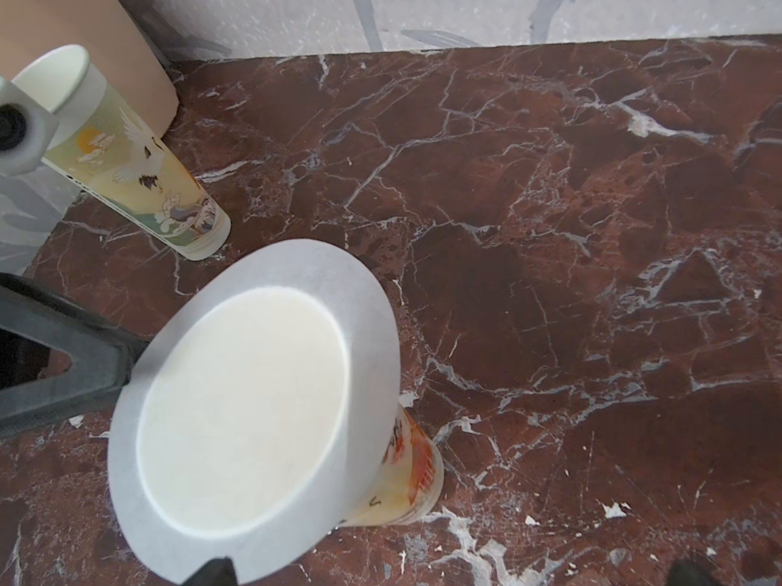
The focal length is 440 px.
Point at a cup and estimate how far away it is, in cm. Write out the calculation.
Pixel: (106, 151)
Edges: (85, 189), (152, 132)
Size in pixels = sqrt((152 - 85)^2 + (189 - 132)^2) = 88 px
Real size: about 6.8 cm
Depth = focal length * real size / size in pixels = 440 * 6.8 / 88 = 34.0 cm
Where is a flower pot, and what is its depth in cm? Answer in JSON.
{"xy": [58, 8], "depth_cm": 43.8}
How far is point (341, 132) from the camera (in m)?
0.478
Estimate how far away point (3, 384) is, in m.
0.183
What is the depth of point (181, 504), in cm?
14.6
